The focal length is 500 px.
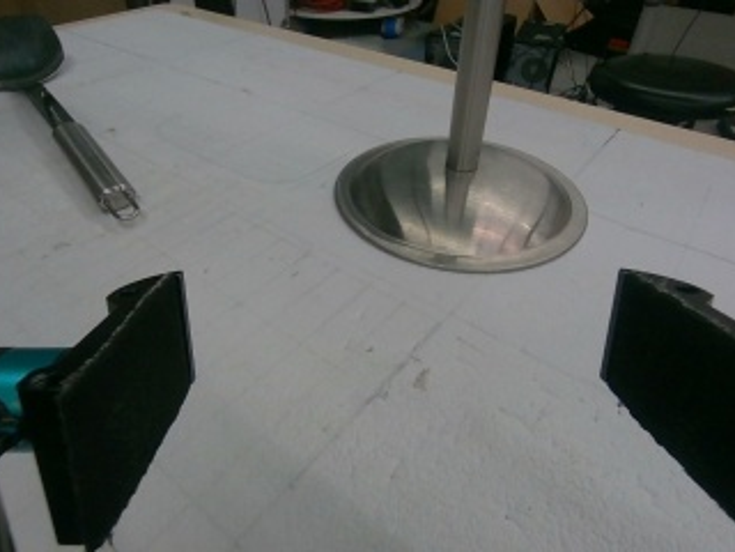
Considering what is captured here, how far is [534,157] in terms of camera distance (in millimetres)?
338

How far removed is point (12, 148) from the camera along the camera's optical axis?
1.115 feet

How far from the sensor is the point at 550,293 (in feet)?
0.785

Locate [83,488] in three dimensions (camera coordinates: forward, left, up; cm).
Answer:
(6.2, 3.6, -2.7)

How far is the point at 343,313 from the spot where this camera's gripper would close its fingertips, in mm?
114

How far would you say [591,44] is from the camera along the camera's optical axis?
6.393 feet

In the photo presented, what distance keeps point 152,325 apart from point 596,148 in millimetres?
351

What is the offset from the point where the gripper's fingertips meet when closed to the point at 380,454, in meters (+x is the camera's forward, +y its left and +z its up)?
(0.060, -0.001, -0.055)

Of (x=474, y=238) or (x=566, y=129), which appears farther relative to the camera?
(x=566, y=129)

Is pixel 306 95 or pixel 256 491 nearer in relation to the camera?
pixel 256 491

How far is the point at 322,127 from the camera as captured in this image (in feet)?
1.228

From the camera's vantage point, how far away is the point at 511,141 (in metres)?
0.362

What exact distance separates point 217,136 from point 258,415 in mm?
244

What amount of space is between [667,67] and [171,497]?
126.7 centimetres

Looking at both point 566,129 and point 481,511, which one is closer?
point 481,511

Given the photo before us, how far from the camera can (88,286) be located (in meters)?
0.233

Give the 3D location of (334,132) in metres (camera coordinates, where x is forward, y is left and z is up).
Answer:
(0.368, 0.025, 0.106)

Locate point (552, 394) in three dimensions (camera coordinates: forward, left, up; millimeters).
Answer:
(195, -71, -45)

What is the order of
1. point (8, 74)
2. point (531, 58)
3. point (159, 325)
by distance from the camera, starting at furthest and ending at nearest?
point (531, 58) > point (8, 74) > point (159, 325)

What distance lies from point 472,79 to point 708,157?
0.205 meters

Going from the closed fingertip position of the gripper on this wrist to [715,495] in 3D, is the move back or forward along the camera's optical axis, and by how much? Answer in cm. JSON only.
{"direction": "back", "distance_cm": 3.8}

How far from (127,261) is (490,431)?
190 millimetres

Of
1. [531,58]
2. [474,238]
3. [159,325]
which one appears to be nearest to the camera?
[159,325]

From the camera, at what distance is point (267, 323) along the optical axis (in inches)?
8.60

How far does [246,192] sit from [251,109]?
0.131m

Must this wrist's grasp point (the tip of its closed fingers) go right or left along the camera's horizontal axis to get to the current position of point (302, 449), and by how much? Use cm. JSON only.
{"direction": "left", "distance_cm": 2.6}

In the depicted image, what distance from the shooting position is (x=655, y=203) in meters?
0.304
